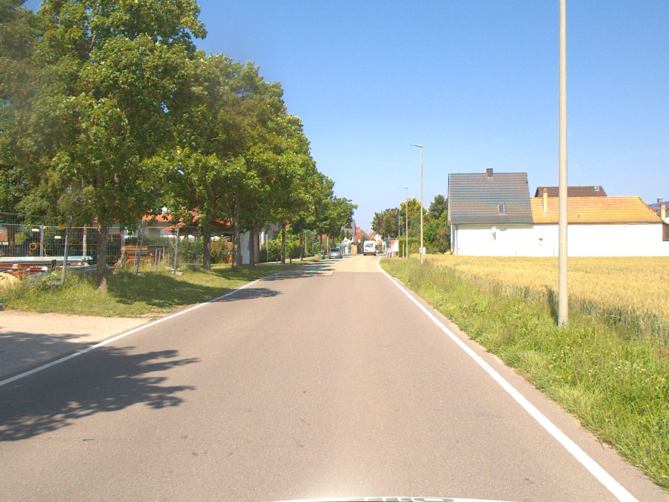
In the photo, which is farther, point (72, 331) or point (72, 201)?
point (72, 201)

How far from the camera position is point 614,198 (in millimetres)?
78244

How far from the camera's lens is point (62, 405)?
6.63 meters

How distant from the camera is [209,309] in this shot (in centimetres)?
1681

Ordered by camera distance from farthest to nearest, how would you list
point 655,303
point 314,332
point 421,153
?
point 421,153
point 314,332
point 655,303

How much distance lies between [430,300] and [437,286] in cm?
181

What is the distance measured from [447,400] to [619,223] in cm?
7650

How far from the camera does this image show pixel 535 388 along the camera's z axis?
726 cm

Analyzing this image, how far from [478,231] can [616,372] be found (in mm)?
72424

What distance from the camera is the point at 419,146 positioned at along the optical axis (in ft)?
151

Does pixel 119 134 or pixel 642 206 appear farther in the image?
pixel 642 206

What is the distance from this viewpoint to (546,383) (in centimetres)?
723

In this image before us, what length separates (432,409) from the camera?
6417mm

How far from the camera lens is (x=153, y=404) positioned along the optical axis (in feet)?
22.0

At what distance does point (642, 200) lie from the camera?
77.8 m

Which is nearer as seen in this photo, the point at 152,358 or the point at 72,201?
the point at 152,358

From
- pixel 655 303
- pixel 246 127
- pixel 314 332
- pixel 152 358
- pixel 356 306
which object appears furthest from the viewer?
pixel 246 127

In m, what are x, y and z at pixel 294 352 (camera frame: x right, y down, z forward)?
(-0.59, 1.41, 9.91)

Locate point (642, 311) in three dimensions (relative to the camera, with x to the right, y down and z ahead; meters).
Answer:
(4.71, 0.87, 10.13)

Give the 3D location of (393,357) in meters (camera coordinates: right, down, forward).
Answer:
(0.82, 1.40, 9.30)

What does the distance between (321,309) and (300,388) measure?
8.94 meters

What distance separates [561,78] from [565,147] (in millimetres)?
1109

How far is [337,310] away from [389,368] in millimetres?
7801
